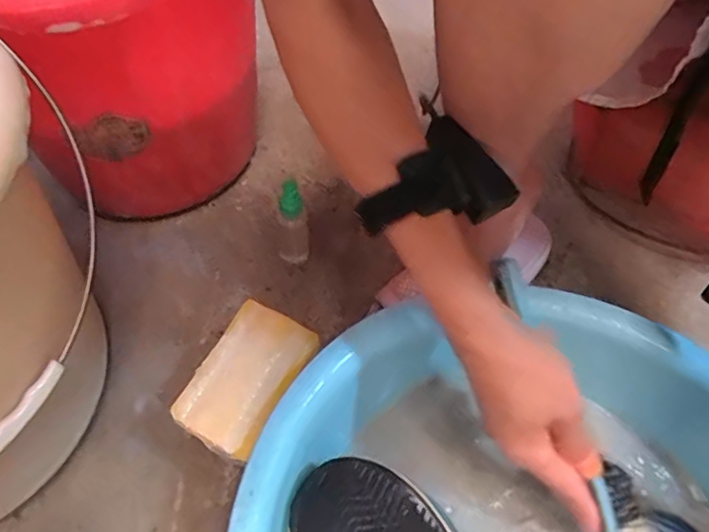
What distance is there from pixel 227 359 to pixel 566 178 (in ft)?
1.453

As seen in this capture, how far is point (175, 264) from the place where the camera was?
0.578m

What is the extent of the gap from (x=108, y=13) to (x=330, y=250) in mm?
325

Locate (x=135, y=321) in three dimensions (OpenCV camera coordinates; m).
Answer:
(-0.218, 0.055, 0.529)

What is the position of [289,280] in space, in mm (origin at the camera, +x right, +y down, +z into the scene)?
(-69, 14, 568)

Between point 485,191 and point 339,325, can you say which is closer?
point 485,191

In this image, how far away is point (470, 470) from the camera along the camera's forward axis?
1.386ft

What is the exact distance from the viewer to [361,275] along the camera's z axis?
586 mm

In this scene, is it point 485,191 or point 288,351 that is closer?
point 485,191

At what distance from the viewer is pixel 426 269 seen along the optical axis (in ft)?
1.035

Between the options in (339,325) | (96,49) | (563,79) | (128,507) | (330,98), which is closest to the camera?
(563,79)

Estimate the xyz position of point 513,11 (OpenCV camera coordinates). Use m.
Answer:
(0.068, -0.110, 0.231)

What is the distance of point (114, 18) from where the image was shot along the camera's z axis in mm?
357

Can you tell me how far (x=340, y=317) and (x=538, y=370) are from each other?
0.865 ft

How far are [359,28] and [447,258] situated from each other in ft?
0.449

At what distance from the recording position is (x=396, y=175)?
1.031 feet

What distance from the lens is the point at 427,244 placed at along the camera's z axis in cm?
31.1

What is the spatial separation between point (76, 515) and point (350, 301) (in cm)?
30.4

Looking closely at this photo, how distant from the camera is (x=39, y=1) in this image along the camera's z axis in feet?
1.095

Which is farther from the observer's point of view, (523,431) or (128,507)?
(128,507)

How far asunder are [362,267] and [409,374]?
16.6cm

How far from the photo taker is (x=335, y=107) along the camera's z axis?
298 millimetres

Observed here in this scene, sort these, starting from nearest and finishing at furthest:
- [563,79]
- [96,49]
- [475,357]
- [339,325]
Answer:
[563,79], [475,357], [96,49], [339,325]
